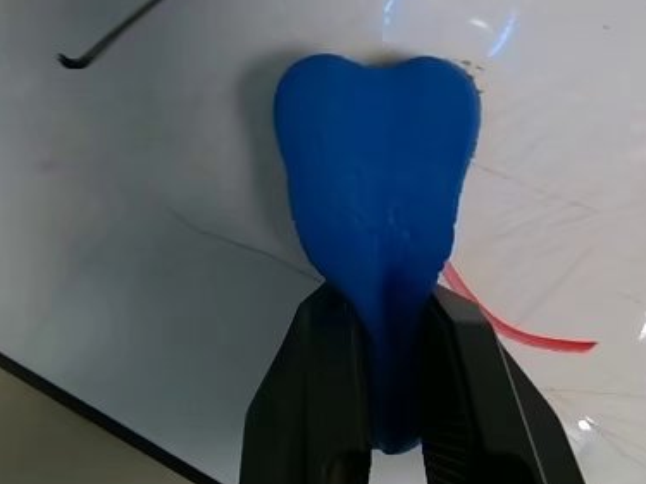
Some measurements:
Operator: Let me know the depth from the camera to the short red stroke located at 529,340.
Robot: 151 millimetres or so.
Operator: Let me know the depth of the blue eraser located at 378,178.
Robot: 119 millimetres or so.
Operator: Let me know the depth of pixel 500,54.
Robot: 133 millimetres or so.
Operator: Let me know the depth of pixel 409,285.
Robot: 124 millimetres or so.
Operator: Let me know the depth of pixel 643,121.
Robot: 132 millimetres or so.
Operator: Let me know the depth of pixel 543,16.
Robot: 129 millimetres or so.
